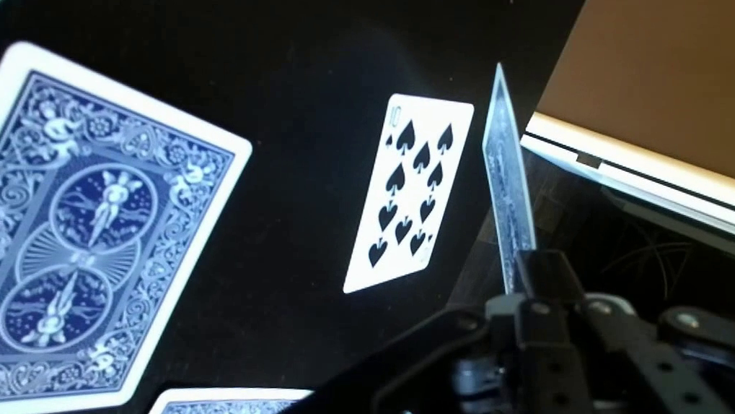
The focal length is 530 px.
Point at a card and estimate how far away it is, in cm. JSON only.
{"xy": [425, 129], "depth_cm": 23.9}
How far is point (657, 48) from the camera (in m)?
1.794
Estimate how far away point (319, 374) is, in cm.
24.7
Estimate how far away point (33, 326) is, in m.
0.135
